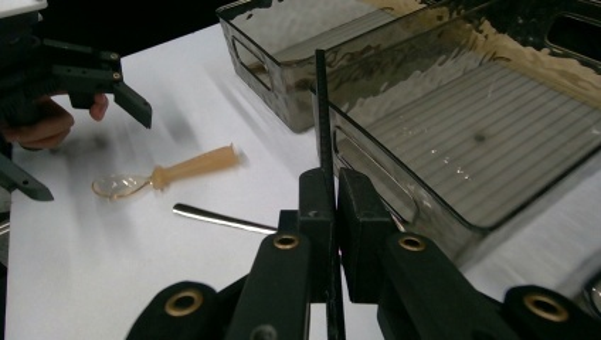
As far as I can tell, the point at (58, 267) is 24.1 cm from the camera.
Depth comparison of the point at (77, 313) and the point at (180, 132): the farther is the point at (180, 132).
From the lens, the point at (265, 115) is about 33.0 cm away.
Of the point at (197, 74) and the point at (230, 131), the more remote from the camera is the point at (197, 74).
